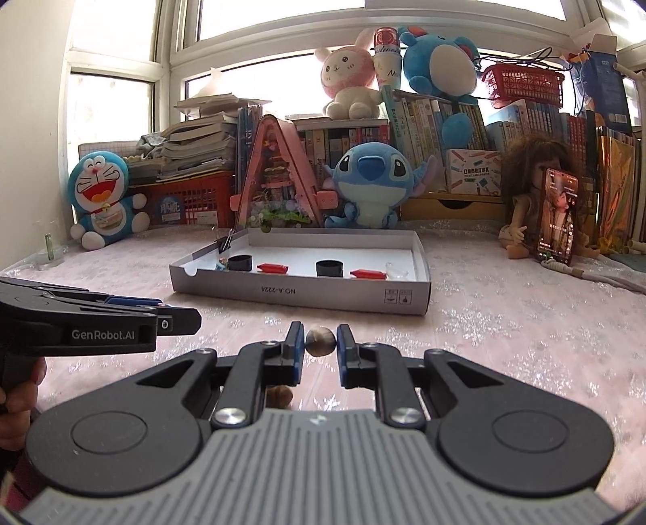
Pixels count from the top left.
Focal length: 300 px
Which is farther from the spot the photo was taken from, the surface at 130,32 or the surface at 418,46?
Options: the surface at 418,46 | the surface at 130,32
-> the surface at 130,32
ok so the surface at 191,207 and the surface at 451,154, which one is further away from the camera in this shot
Options: the surface at 191,207 | the surface at 451,154
-> the surface at 191,207
Of the surface at 149,118 and the surface at 342,95, which is a longer way from the camera?
Options: the surface at 149,118 | the surface at 342,95
-> the surface at 149,118
Work out how far the surface at 389,18 is from the camera's viewpoint.
Options: 324 mm | 1160 mm | 613 mm | 2196 mm
-> 613 mm
how far between the surface at 191,207 and the surface at 149,118
Options: 263 mm | 476 mm
-> 476 mm
